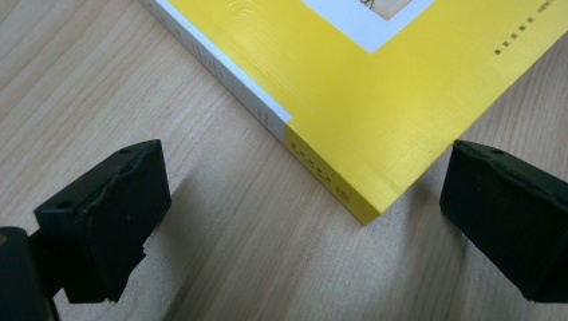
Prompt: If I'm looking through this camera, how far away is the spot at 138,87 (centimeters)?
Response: 11.5

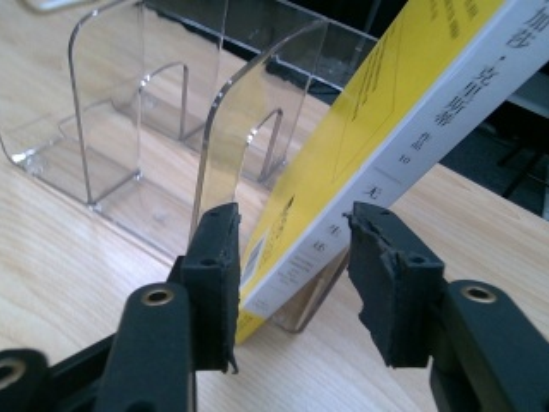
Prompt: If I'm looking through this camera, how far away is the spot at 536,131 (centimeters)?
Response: 164.5

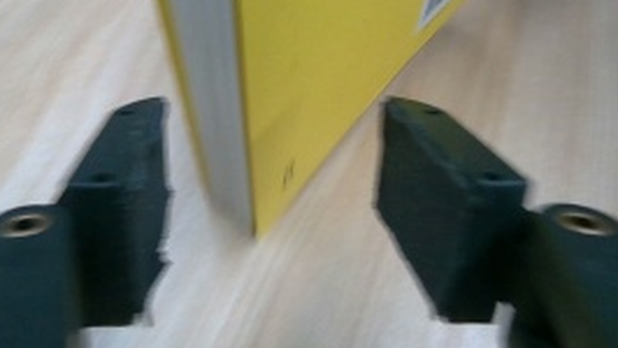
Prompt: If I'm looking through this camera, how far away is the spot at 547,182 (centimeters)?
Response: 19.2

